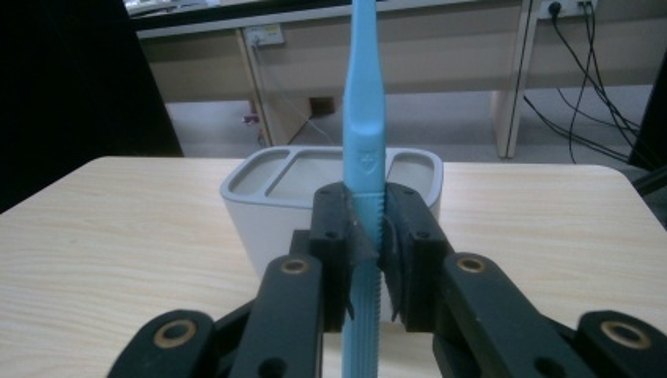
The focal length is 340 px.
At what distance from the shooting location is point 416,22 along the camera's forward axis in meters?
1.264

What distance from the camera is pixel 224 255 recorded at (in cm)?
35.4

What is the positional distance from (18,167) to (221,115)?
1.480m

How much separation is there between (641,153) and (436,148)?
2.562 feet

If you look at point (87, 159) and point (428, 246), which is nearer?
point (428, 246)

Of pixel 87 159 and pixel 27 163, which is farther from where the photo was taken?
pixel 87 159

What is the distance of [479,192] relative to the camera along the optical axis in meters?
0.377

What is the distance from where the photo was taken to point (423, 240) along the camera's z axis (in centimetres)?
7.5

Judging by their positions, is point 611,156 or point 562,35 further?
point 611,156

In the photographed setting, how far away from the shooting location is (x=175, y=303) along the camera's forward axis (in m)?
0.311

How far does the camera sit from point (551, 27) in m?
1.181

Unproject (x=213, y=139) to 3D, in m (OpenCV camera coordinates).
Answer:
(-0.762, -0.324, 2.183)

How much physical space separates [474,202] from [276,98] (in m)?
1.450

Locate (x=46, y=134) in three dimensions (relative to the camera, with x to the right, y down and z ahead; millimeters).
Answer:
(-990, -192, 1173)

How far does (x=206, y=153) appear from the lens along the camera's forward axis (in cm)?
202.5

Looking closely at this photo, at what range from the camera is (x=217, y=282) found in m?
0.323

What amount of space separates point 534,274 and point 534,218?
0.078 meters
